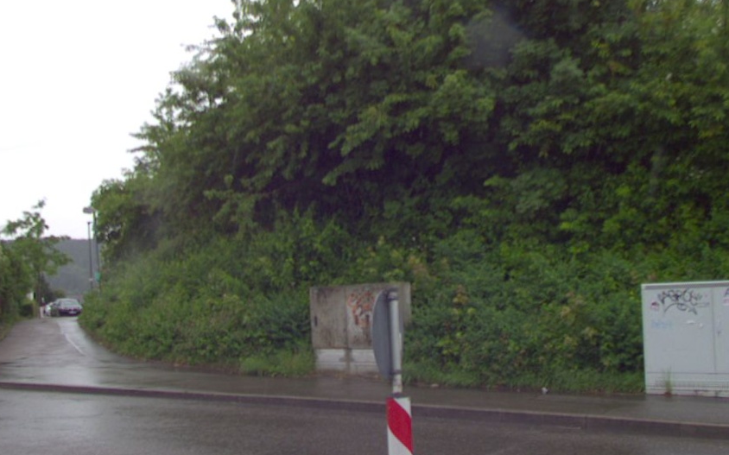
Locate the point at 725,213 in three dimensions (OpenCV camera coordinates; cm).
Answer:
(590, -18, 1509)

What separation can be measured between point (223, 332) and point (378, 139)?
4.74 m

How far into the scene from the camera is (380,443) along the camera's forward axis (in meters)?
14.7

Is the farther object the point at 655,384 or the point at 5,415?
the point at 655,384

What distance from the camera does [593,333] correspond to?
13.0 metres

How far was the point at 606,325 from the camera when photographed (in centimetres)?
1311

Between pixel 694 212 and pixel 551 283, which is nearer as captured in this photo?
pixel 551 283

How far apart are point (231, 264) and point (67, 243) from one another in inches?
1199

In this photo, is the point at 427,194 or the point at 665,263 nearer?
the point at 665,263

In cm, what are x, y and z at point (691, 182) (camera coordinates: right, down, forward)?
(555, -71, 1565)

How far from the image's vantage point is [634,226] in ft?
51.9

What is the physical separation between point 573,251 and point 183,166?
1070 centimetres

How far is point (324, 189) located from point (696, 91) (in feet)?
24.3

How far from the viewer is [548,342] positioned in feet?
44.1

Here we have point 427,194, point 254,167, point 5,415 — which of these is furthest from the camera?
point 254,167

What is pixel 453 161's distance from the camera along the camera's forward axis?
56.4ft

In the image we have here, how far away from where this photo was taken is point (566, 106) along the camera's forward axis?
15.9 meters

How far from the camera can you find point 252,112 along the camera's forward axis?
17183 millimetres

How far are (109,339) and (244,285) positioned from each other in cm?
596

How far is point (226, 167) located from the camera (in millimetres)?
20084

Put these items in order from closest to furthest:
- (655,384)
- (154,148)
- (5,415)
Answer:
1. (5,415)
2. (655,384)
3. (154,148)

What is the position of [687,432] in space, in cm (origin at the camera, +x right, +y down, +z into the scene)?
(352, 221, 982)

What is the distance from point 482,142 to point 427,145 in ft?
3.51
